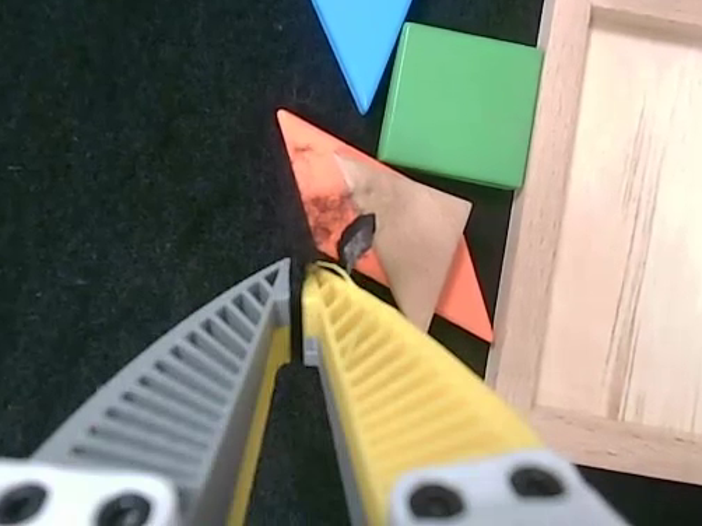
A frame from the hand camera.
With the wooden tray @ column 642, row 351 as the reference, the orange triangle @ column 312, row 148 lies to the left in the picture.
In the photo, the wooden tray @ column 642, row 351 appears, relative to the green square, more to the right.
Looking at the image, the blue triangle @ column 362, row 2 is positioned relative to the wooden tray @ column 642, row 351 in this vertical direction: up.
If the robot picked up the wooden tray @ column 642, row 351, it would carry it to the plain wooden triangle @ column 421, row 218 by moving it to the left in the frame.
